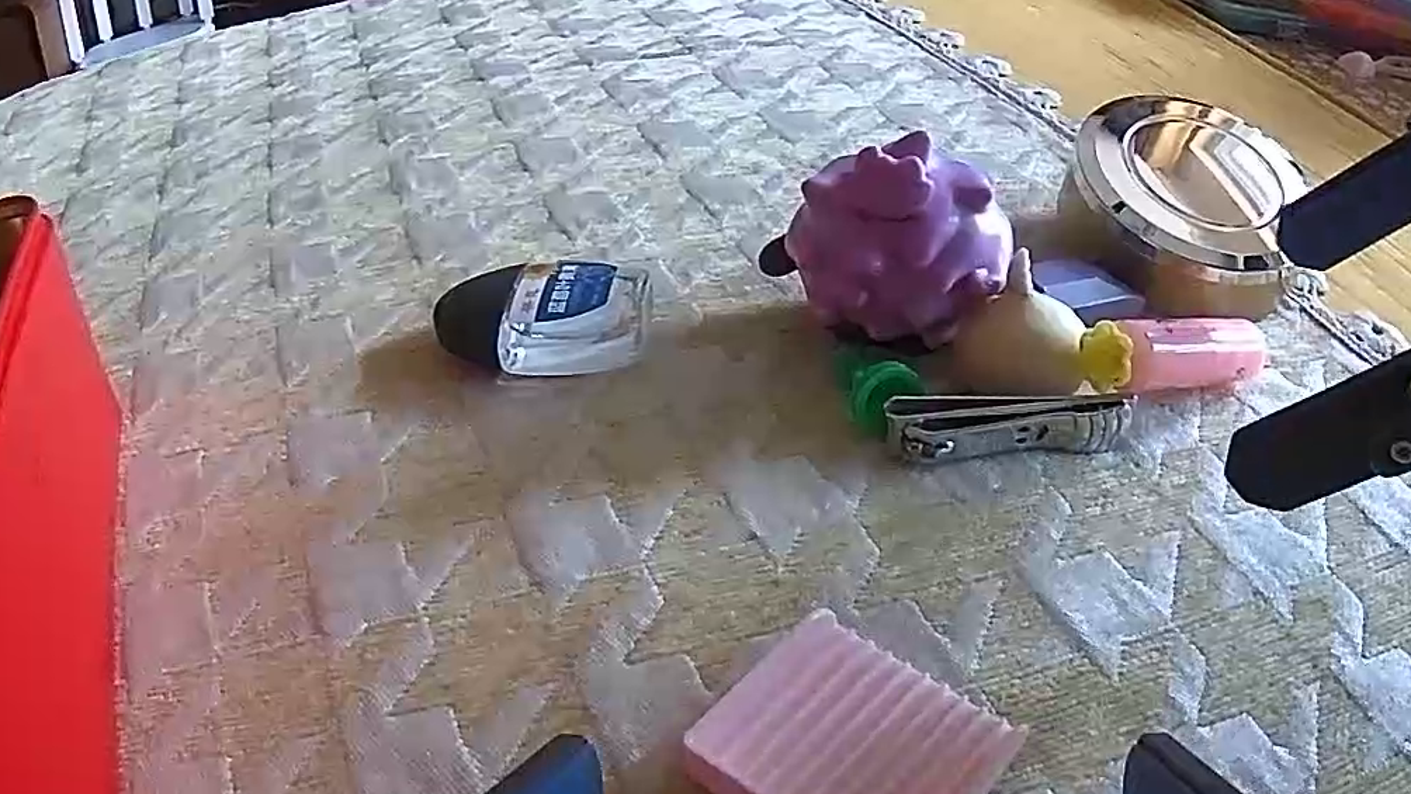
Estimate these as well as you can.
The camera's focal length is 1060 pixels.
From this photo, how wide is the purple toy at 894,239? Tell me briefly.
Just about 46mm.
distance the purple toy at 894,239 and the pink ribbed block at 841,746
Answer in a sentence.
They're about 113mm apart.
